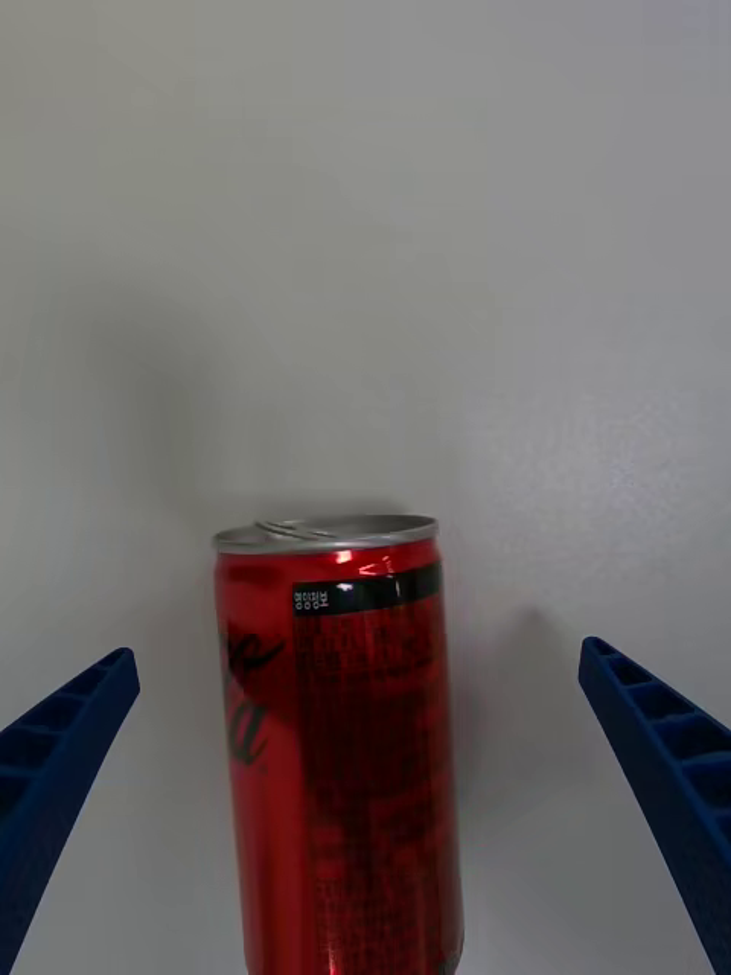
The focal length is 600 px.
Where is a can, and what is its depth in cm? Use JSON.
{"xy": [337, 747], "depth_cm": 11.7}
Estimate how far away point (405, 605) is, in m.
0.120
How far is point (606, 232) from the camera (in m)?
0.153
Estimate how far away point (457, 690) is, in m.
0.162
